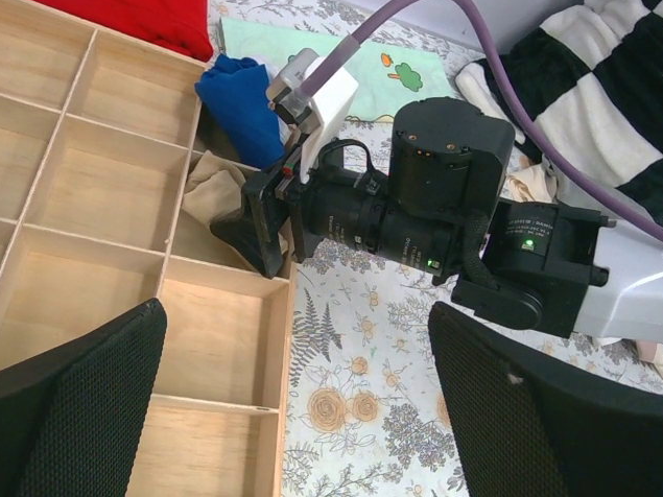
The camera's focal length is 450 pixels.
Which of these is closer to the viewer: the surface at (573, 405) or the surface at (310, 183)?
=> The surface at (573, 405).
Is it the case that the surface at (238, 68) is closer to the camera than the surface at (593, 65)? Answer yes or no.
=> Yes.
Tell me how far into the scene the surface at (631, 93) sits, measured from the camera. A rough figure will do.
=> Approx. 645 millimeters.
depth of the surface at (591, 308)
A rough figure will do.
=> Approx. 275 millimeters.
